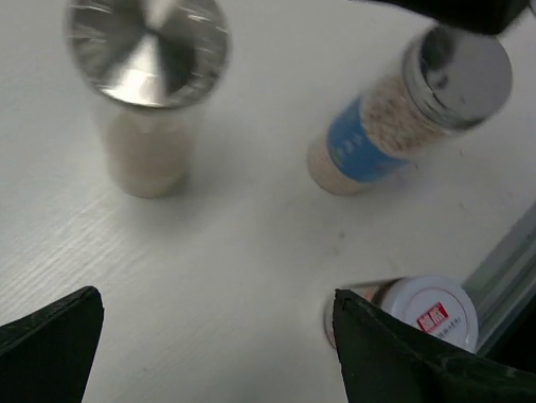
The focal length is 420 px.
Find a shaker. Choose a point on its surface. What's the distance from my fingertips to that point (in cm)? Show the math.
Where the fingertips would meet: pixel (215, 298), depth ~ 14.9 cm
Shaker: pixel (451, 80), depth ~ 20.9 cm
Ahead = object depth - fingertip depth = 20.9 - 14.9 = 6.0 cm
Right of the fingertips ~ 11.8 cm
Down from the fingertips ~ -10.4 cm
Distance = sqrt(ahead**2 + right**2 + down**2) = sqrt(6.0**2 + 11.8**2 + (-10.4)**2) = 16.8 cm
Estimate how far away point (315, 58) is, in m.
0.37
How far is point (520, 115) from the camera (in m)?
0.41
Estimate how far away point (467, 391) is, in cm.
6.4
